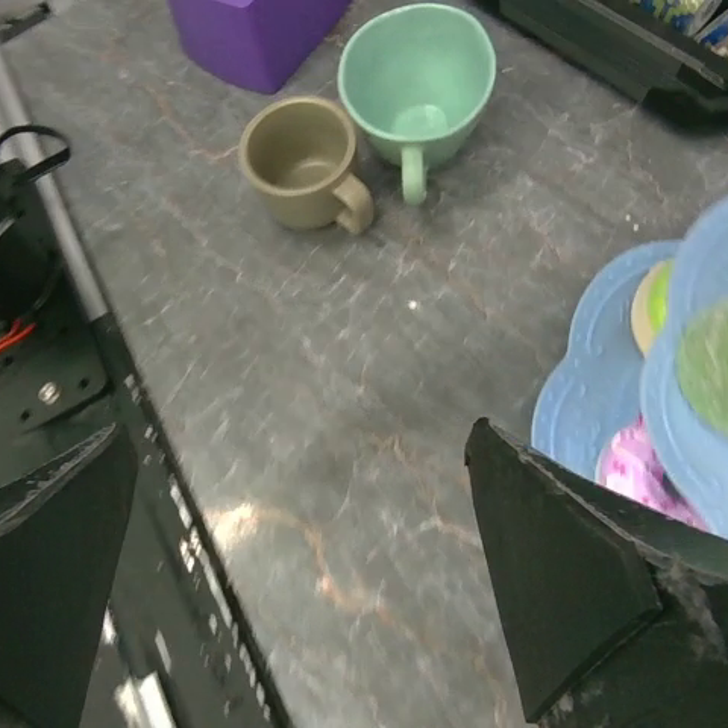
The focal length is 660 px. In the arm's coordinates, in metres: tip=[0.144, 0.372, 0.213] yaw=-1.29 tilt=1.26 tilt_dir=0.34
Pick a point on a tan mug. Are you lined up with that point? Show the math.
Tan mug: at (299, 144)
Spot straight below the gripper: (371, 540)
Error right in the picture ≈ -0.034 m
Error up in the picture ≈ 0.233 m
Picture right, in the arm's axes = (cos(yaw), sin(yaw)) = (cos(-1.29), sin(-1.29)) = (0.277, -0.961)
Picture up, in the arm's axes = (-sin(yaw), cos(yaw)) = (0.961, 0.277)
Move = error right × picture right + error up × picture up = -0.034 × (0.277, -0.961) + 0.233 × (0.961, 0.277) = (0.214, 0.097) m
Goal = tip + move = (0.144, 0.372) + (0.214, 0.097) = (0.358, 0.469) m
Length of the move = √(0.214² + 0.097²) = 0.235 m
Lined up (within 0.02 m)? 0.235 ≥ 0.02, so no
